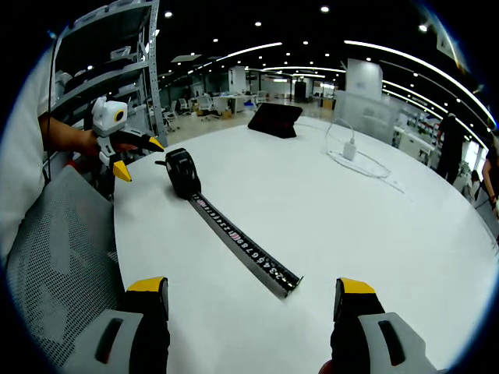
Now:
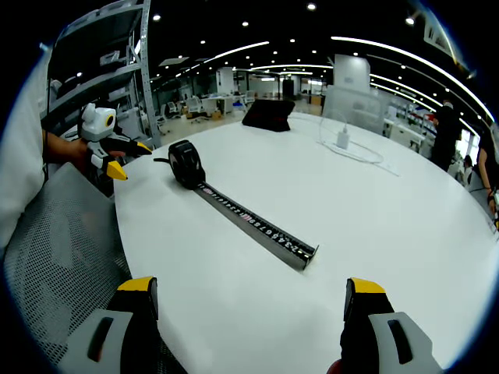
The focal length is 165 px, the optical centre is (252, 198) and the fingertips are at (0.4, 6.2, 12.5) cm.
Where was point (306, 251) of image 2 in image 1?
[290, 279]
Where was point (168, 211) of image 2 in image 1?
[162, 219]
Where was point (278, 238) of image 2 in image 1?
[264, 262]
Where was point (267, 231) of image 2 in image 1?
[254, 254]
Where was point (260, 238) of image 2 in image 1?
[246, 260]
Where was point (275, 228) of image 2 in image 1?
[262, 251]
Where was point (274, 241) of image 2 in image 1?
[258, 266]
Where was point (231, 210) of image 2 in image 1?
[221, 227]
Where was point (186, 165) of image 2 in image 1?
[182, 175]
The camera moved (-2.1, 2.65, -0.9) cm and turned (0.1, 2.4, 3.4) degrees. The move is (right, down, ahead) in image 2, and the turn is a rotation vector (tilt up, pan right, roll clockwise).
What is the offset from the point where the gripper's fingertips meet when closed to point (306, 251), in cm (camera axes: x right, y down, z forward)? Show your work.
Match in image 1: (290, 279)
Lens distortion: too large to triangulate
Depth ≈ 17.0 cm
Right of the camera ≈ 6.0 cm
Down from the camera ≈ 5.9 cm
From the fingertips = (right, down, depth) − fingertips = (6.0, 5.9, 17.0) − (0.4, 6.2, 12.5) = (5.6, -0.3, 4.5) cm
If I closed now, would that point be between the fingertips? no
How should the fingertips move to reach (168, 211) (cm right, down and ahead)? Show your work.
Match in image 1: (162, 219)
Lens distortion: too large to triangulate
Depth ≈ 25.2 cm
Right of the camera ≈ -14.2 cm
Down from the camera ≈ 2.2 cm
From the fingertips = (right, down, depth) − fingertips = (-14.2, 2.2, 25.2) − (0.4, 6.2, 12.5) = (-14.6, -4.0, 12.7) cm
If I closed now, would that point be between the fingertips? no
